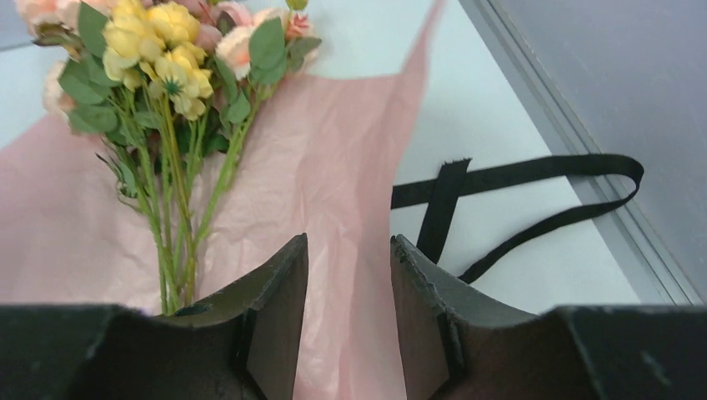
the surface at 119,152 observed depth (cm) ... 33.8
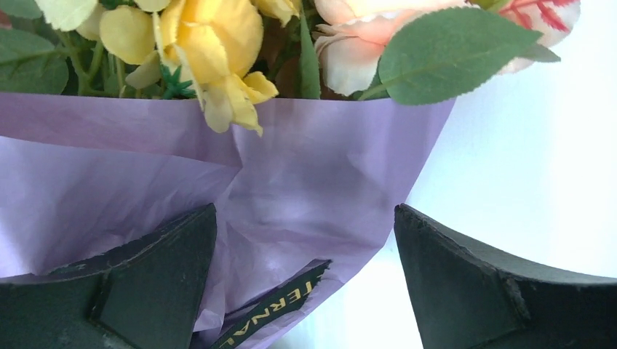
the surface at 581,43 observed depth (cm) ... 17.7
